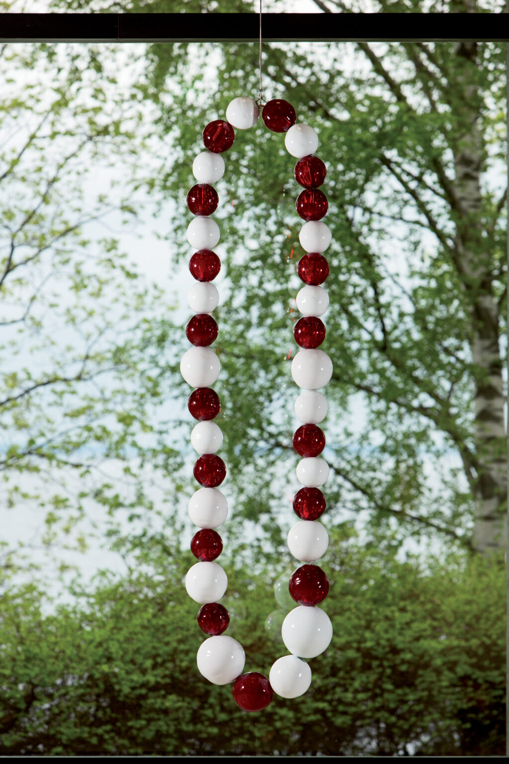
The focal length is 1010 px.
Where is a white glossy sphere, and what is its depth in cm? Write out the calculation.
Position in the image: (220, 659)
Edges: (215, 684), (225, 634)
Size in the image = √((225 - 215)² + (684 - 634)²) = 51 px
Physical size ≈ 11.9 cm
Depth = focal length × physical size / size in the image = 1010 × 11.9 / 51 = 235.7 cm
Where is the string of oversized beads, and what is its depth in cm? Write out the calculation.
Position in the image: (308, 410)
Edges: (249, 98), (262, 708)
Size in the image = √((262 - 249)² + (708 - 98)²) = 610 px
Physical size ≈ 150.7 cm
Depth = focal length × physical size / size in the image = 1010 × 150.7 / 610 = 249.5 cm
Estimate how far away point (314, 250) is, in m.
2.545
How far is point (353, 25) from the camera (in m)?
3.155
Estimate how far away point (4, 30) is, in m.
3.220
